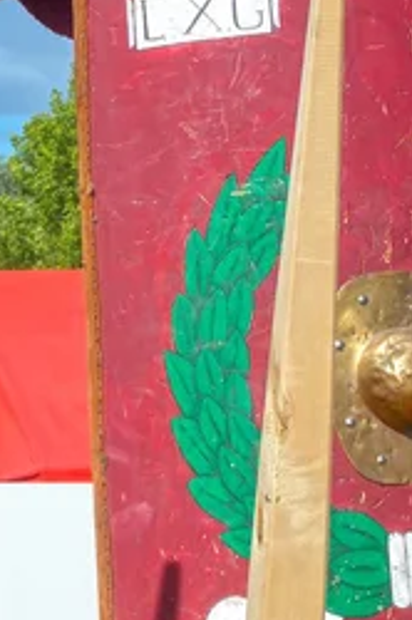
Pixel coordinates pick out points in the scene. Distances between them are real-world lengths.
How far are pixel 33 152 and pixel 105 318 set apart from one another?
30421mm

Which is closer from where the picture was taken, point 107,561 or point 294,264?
point 294,264

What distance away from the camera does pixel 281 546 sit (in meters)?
2.01

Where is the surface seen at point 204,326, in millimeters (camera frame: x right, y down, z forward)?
(-2, 24, 2985)

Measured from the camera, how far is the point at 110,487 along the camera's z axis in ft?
9.91

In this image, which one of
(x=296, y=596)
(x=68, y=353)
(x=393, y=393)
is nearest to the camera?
(x=296, y=596)

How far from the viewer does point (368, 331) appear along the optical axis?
2875mm

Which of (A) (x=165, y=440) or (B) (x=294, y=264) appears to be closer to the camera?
(B) (x=294, y=264)

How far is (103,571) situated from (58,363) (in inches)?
464

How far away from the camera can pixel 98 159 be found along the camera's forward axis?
305cm

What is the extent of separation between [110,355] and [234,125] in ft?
1.29

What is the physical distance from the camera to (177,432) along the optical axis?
2.99m

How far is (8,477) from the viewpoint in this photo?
541 inches

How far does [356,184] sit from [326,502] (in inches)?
39.6

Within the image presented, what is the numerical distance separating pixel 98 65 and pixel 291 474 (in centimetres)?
120

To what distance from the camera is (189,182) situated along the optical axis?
118 inches

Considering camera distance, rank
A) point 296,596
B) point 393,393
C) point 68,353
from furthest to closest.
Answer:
point 68,353 > point 393,393 > point 296,596

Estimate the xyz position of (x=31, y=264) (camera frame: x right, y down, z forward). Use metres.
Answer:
(-2.71, -0.71, 31.16)

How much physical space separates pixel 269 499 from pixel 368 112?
1.07 m

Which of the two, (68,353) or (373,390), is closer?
(373,390)

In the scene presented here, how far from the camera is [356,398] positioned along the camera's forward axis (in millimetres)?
2854

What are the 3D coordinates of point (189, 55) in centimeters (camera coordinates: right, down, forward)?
(-2, -38, 302)

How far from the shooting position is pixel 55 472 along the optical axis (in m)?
13.9
